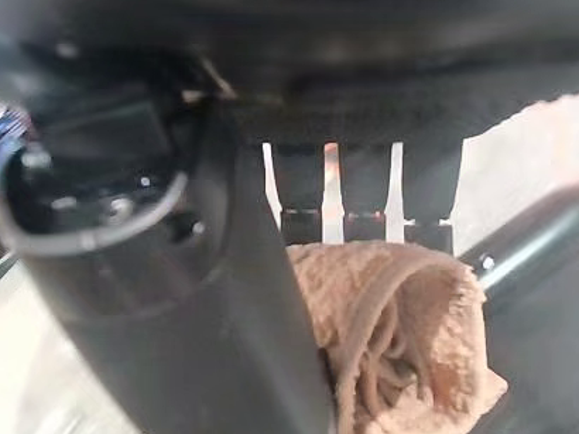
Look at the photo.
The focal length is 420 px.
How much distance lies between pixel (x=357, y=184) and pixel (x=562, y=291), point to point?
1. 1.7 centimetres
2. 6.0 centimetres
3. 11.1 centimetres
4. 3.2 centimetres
3

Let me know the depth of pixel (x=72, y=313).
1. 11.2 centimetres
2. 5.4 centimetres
2

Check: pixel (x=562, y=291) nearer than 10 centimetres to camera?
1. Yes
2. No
2

